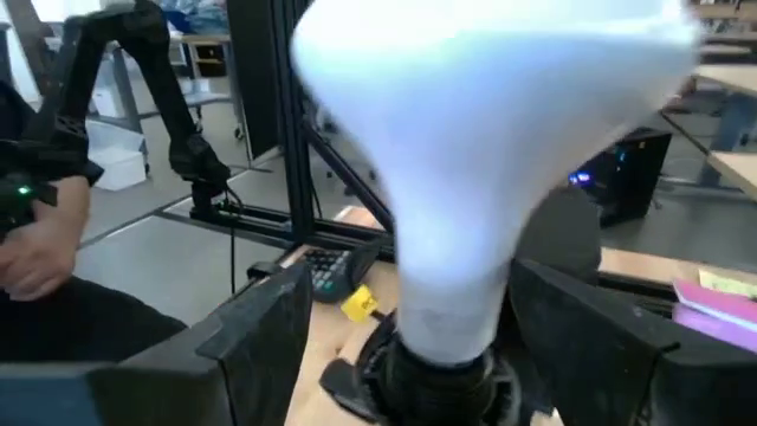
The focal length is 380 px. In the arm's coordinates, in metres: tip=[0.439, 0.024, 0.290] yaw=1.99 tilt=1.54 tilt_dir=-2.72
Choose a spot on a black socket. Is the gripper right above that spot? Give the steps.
Black socket: pixel (438, 379)
Where the gripper would land: (413, 277)
Offset right in the picture ~ 0.011 m
Offset up in the picture ~ 0.002 m
Picture right, in the arm's axes = (cos(yaw), sin(yaw)) = (cos(1.99), sin(1.99)) = (-0.407, 0.913)
Picture up, in the arm's axes = (-sin(yaw), cos(yaw)) = (-0.913, -0.407)
Move = offset right * picture right + offset up * picture up = 0.011 * (-0.407, 0.913) + 0.002 * (-0.913, -0.407) = (-0.006, 0.009) m
Target = tip + move = (0.439, 0.024) + (-0.006, 0.009) = (0.433, 0.033) m
Distance to move = sqrt((-0.006)**2 + 0.009**2) = 0.011 m
Lined up (within 0.02 m)? 0.011 < 0.02, so yes
